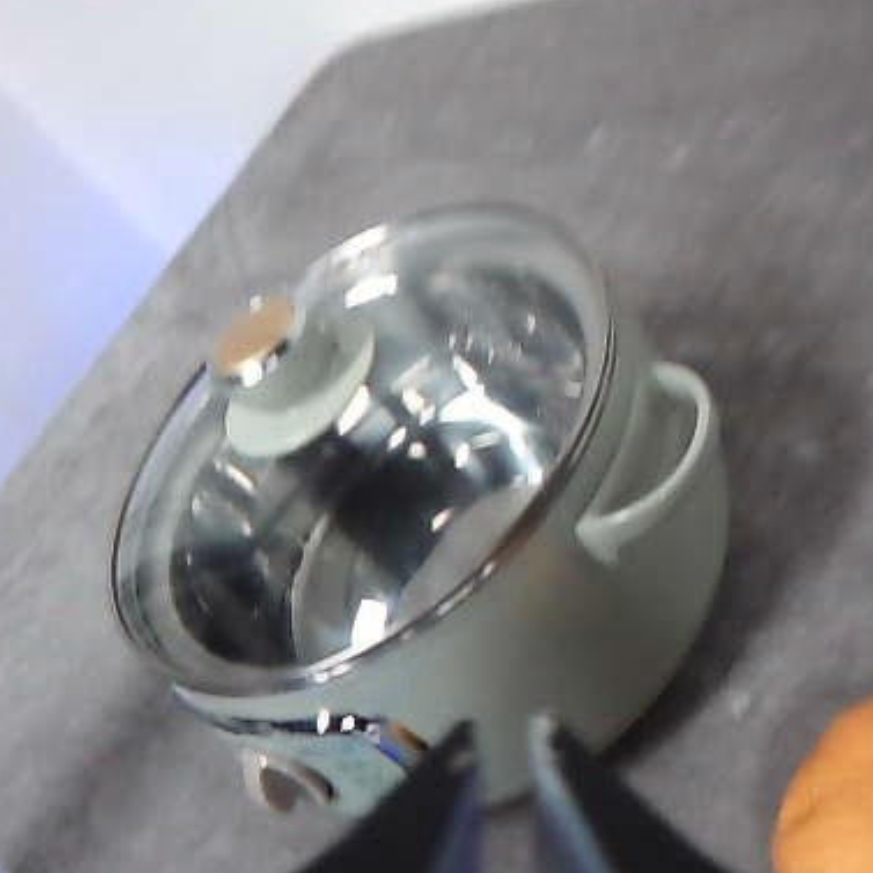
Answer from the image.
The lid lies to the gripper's left.
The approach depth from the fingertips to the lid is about 37.3 cm.
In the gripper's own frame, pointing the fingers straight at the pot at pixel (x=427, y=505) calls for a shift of 4.0 cm to the left and 9.8 cm down.
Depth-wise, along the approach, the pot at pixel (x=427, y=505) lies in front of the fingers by 37.4 cm.
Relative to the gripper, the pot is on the left.
